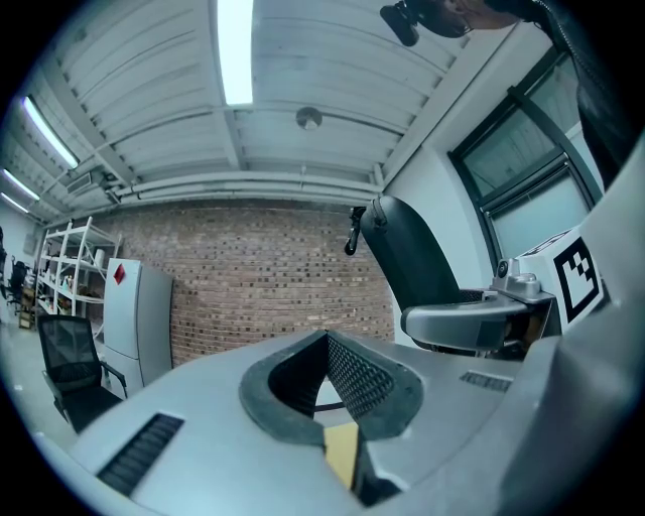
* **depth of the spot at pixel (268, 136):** 1.29 m
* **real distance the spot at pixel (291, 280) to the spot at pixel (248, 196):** 1.18 m
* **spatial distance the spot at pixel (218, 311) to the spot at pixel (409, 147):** 2.60 m
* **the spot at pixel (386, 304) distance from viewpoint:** 1.74 m
